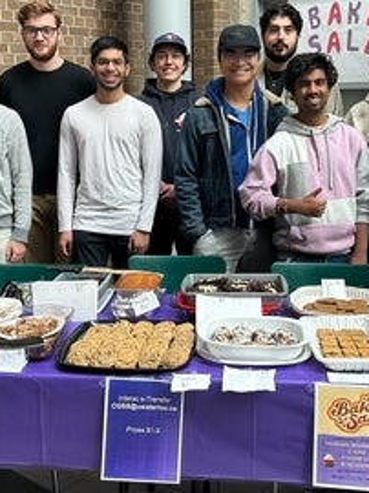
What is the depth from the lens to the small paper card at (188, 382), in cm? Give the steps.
Opposite edges: (170, 383), (211, 382)
Actual size across the view ≈ 10.7 cm
Size in pixels = √((211 − 170)² + (383 − 382)²) = 41 px
Focal length ≈ 740 px
Distance = focal length × actual size ÷ size in pixels = 740 × 10.7 ÷ 41 = 193.1 cm
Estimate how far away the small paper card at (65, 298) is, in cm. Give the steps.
Opposite edges: (31, 301), (97, 301)
Actual size across the view ≈ 22.2 cm
Size in pixels = 97 − 31 = 66 px
Distance = focal length × actual size ÷ size in pixels = 740 × 22.2 ÷ 66 = 248.9 cm
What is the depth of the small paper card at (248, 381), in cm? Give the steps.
Opposite edges: (221, 379), (275, 382)
Actual size across the view ≈ 14.1 cm
Size in pixels = √((275 − 221)² + (382 − 379)²) = 54 px
Distance = focal length × actual size ÷ size in pixels = 740 × 14.1 ÷ 54 = 193.2 cm
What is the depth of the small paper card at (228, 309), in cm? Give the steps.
Opposite edges: (194, 308), (262, 308)
Actual size across the view ≈ 21.5 cm
Size in pixels = 262 − 194 = 68 px
Distance = focal length × actual size ÷ size in pixels = 740 × 21.5 ÷ 68 = 234.0 cm
